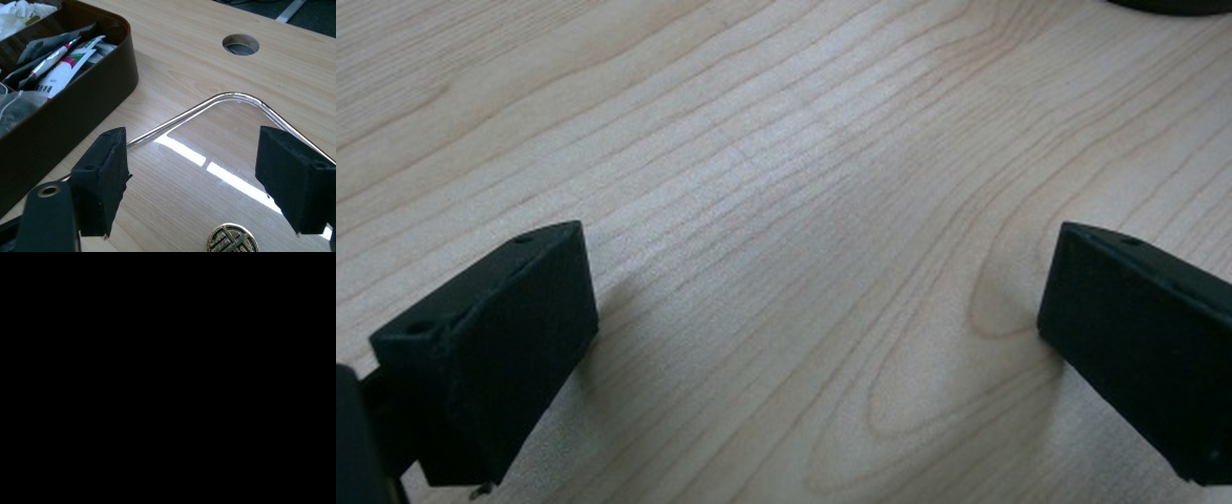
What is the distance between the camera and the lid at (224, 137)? 8.8 in
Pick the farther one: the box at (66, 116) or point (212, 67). Point (212, 67)
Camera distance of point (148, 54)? 12.0 in
